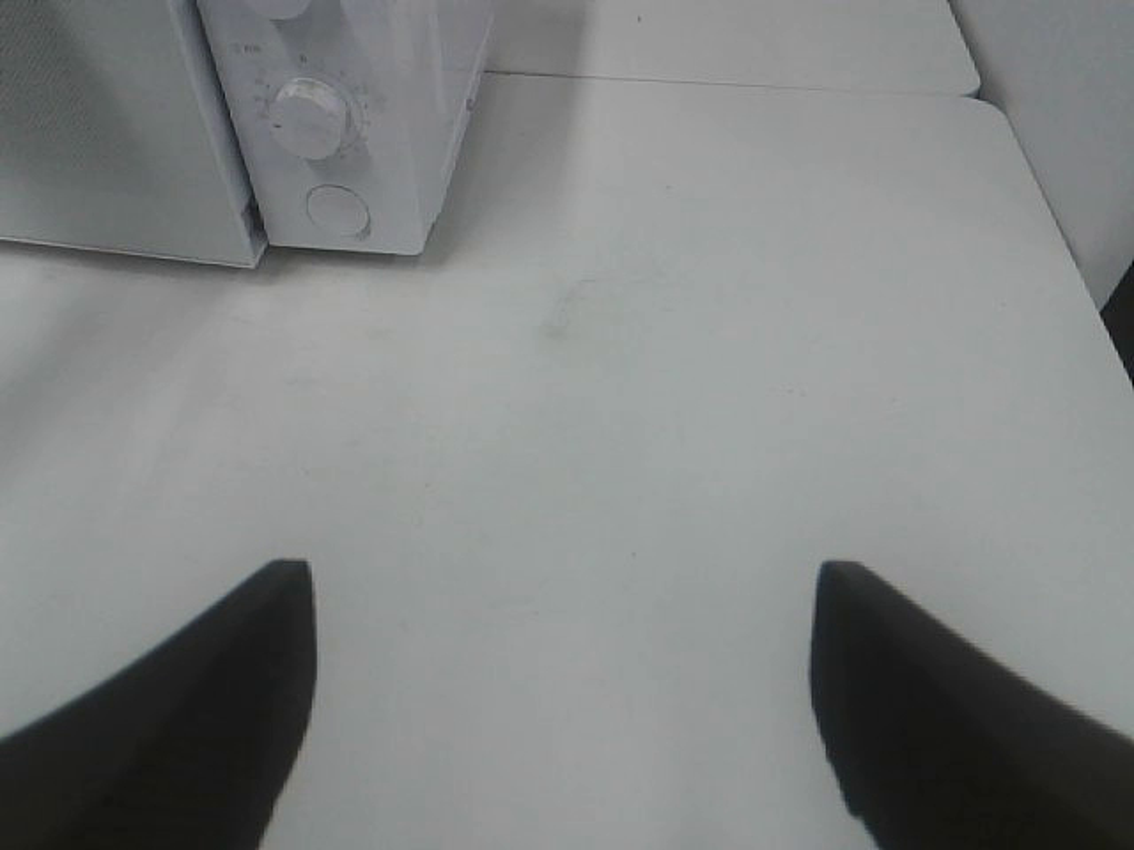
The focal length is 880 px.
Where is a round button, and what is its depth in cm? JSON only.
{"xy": [337, 208], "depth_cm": 50.2}
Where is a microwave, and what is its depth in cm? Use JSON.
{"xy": [202, 131], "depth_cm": 47.5}
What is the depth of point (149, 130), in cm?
47.7
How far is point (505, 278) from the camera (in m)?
0.534
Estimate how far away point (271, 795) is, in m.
0.105
